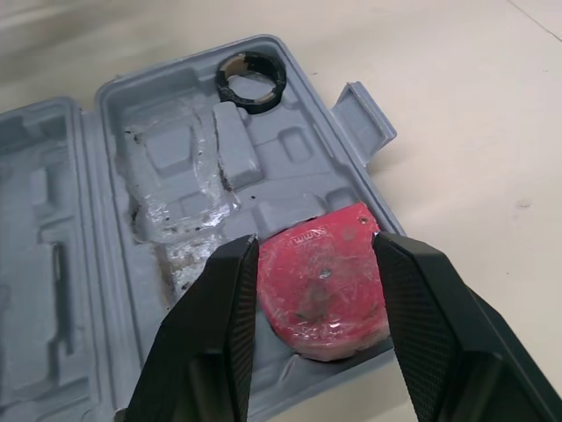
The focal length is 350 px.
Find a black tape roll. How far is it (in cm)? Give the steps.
Location: (247, 61)
Edge pixels: (217, 69), (281, 92)
Size in the image = sqrt((281 - 217)^2 + (92 - 69)^2) = 68 px
Actual size: about 4.3 cm
Distance = focal length * actual size / size in the image = 350 * 4.3 / 68 = 22.1 cm
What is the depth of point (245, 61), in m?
0.22
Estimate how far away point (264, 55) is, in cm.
21.6
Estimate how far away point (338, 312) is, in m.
0.13
